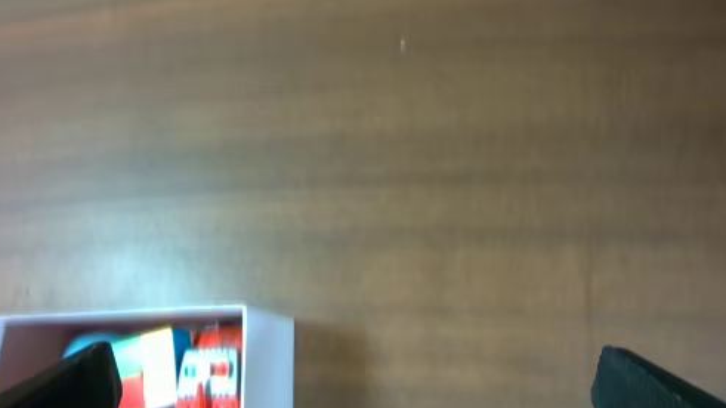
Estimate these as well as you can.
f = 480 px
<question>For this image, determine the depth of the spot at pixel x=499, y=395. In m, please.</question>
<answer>about 0.330 m</answer>
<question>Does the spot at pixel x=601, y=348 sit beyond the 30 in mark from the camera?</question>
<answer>nope</answer>
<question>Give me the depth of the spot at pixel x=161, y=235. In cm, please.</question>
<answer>about 42.0 cm</answer>
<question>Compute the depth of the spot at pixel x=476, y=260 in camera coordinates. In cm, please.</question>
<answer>about 36.1 cm</answer>
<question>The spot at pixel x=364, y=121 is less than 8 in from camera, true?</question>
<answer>nope</answer>
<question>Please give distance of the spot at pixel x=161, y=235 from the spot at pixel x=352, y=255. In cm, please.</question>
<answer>about 17.3 cm</answer>
